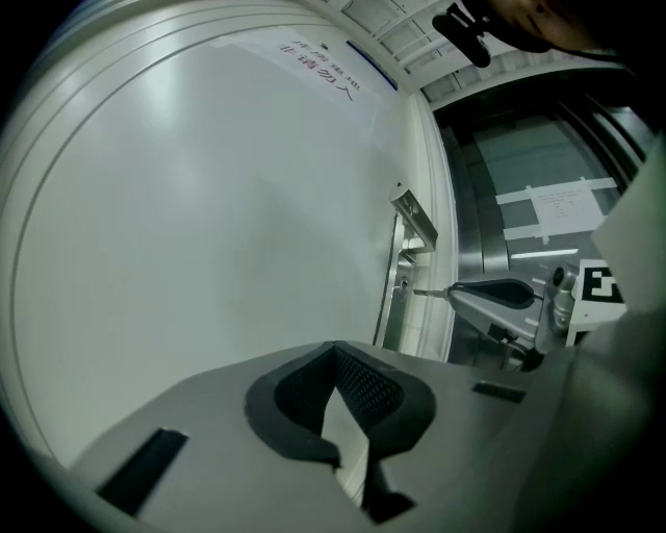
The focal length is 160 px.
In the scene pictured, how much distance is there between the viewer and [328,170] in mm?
179

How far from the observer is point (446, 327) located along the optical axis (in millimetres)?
277

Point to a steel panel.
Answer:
(541, 156)

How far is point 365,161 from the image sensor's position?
0.225m

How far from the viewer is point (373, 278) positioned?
0.715 feet

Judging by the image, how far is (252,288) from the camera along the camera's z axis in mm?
124

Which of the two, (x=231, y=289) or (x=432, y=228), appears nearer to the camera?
(x=231, y=289)

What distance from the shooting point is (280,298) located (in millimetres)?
139

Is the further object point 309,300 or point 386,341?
point 386,341

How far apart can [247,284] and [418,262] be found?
0.291 m

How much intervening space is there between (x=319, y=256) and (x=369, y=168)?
0.592 feet

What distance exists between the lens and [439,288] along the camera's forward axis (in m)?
0.281

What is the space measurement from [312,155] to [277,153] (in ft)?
0.149

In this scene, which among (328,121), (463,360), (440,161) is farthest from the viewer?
(440,161)

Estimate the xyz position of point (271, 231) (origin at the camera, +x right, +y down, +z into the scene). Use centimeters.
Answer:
(-5.6, -3.0, 13.6)

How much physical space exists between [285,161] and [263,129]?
0.151 ft

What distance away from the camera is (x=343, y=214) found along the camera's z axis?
7.50 inches

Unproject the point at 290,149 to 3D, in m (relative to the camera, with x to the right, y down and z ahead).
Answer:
(-0.047, -0.129, 0.149)
